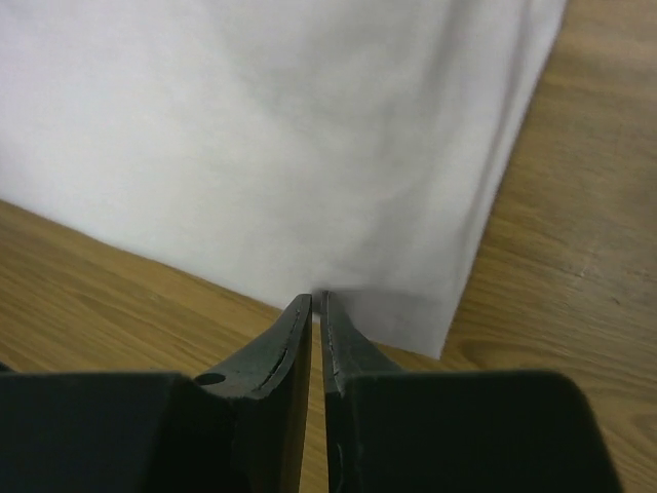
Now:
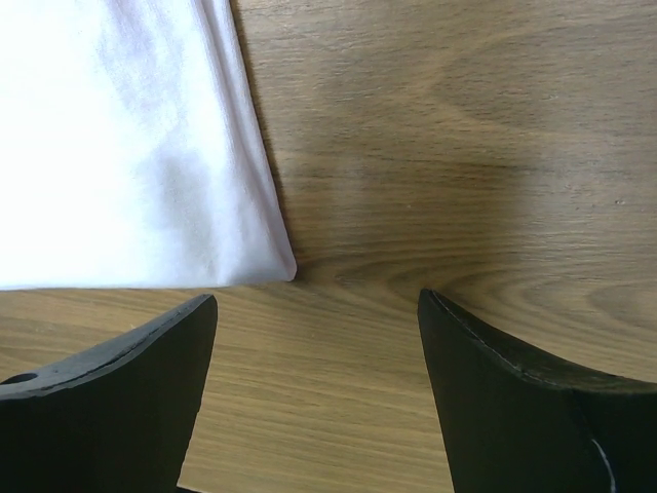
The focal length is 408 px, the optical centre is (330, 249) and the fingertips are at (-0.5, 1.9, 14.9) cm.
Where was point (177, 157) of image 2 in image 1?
[394, 216]
